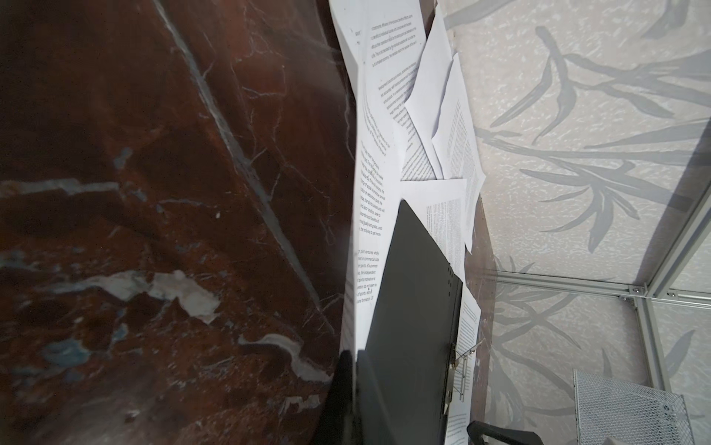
> Tell which is farther away: the point at x=548, y=325 or the point at x=607, y=96.
point at x=548, y=325
> Let me know how far beyond the point at x=152, y=204 the point at x=620, y=95 sits along the viewing direction. Answer in cm. Leave out the unit.
31.3
> More than 30 cm between the camera and the point at x=264, y=197? Return a boolean.
False
> depth from camera for the point at x=418, y=183
Answer in cm. Leave out the unit.
30.9
> Camera-to-point at x=461, y=287 range in cm? Leave out the unit.
46.6
> How much is the distance from the point at x=152, y=204 to the point at x=607, y=96 in cm? Leave out the unit.
63.2
